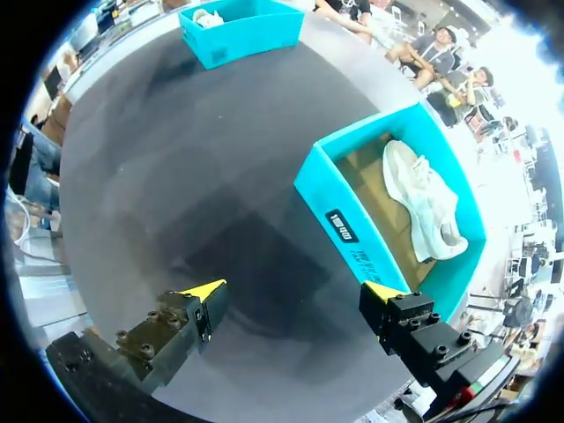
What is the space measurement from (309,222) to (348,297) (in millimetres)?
164

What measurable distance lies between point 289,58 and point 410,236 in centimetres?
57.6

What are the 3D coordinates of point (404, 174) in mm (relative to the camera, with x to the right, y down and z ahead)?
(213, -83, 306)

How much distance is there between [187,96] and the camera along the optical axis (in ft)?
1.064

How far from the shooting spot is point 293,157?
1.130 ft

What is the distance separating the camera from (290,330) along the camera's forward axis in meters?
0.295

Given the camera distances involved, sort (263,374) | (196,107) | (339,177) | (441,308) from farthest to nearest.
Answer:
(196,107)
(263,374)
(441,308)
(339,177)

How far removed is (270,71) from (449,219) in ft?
1.760

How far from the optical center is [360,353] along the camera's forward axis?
1.013 ft

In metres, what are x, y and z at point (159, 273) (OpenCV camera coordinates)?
(-0.252, 0.106, 0.266)

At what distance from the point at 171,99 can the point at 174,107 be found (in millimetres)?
38

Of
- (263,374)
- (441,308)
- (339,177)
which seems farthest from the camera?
(263,374)

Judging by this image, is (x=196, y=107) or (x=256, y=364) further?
(x=196, y=107)

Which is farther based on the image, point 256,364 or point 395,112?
point 256,364

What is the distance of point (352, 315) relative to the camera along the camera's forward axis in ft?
1.046

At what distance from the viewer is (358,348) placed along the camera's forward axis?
310 millimetres

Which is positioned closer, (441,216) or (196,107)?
(441,216)

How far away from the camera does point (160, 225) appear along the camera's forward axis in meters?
0.280

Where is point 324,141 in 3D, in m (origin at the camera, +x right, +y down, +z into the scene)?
(0.035, -0.088, 0.203)

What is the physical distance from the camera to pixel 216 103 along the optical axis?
33.4cm

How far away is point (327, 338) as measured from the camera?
0.997ft

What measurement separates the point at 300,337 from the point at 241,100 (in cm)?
51.1

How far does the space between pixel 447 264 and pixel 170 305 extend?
51.2 cm
